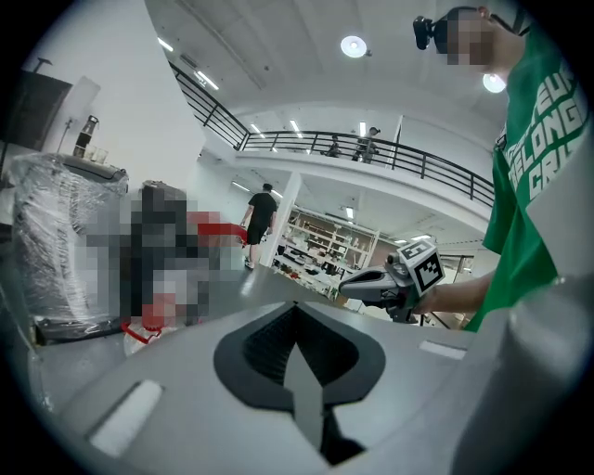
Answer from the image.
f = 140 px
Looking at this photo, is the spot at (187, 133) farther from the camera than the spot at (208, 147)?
No

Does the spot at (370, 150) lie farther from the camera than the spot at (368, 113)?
No

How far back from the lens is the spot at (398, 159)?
Roughly 2.52 m

